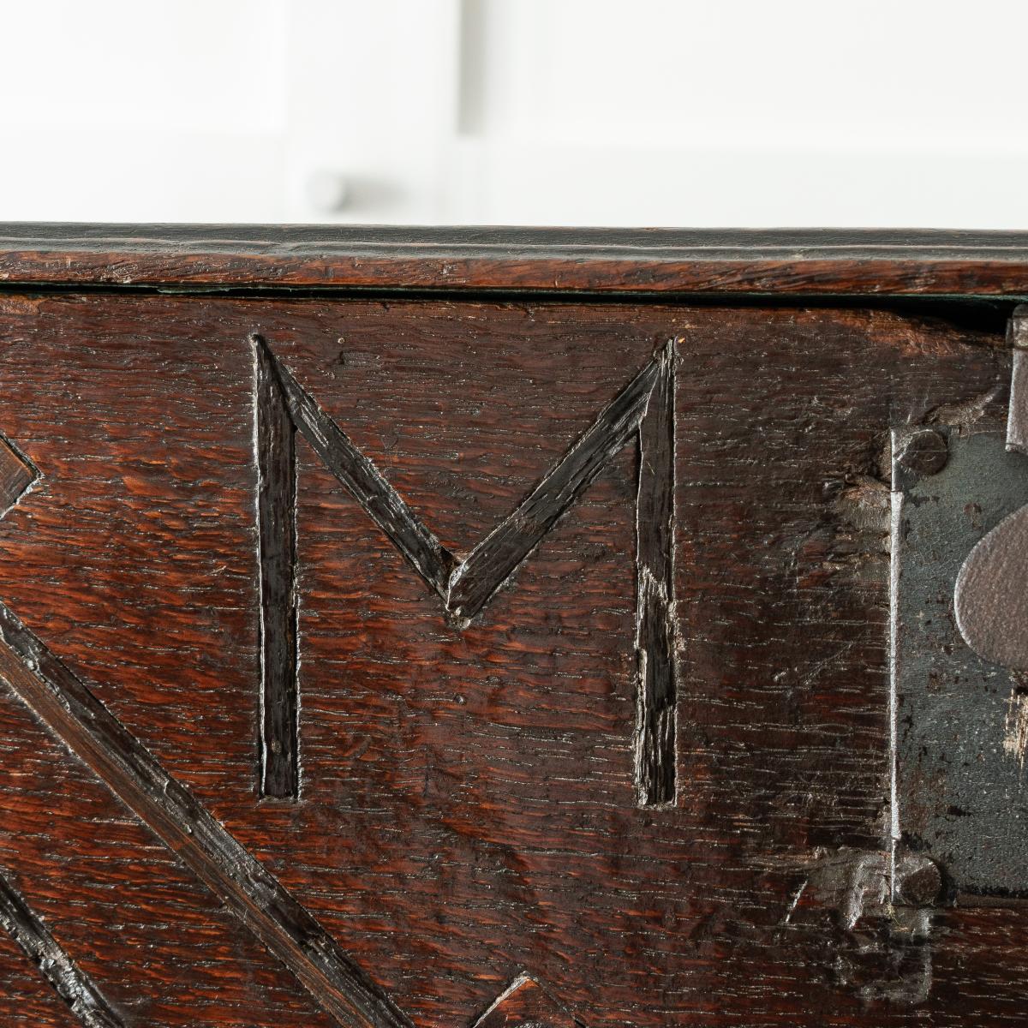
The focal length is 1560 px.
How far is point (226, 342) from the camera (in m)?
0.307
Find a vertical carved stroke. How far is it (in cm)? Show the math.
Position in the image: (654, 595)
Edges: (654, 805), (667, 344)
Size in the image = sqrt((667 - 654)^2 + (805 - 344)^2) = 461 px
Actual size: about 8.8 cm
Distance from the camera = focal length * actual size / size in the image = 1560 * 8.8 / 461 = 29.8 cm
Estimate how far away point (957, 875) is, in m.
0.290
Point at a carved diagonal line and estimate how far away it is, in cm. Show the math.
Position in the image: (361, 478)
Edges: (253, 338), (446, 589)
Size in the image = sqrt((446 - 253)^2 + (589 - 338)^2) = 317 px
Actual size: about 6.2 cm
Distance from the camera = focal length * actual size / size in the image = 1560 * 6.2 / 317 = 30.5 cm
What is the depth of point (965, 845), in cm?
29.0
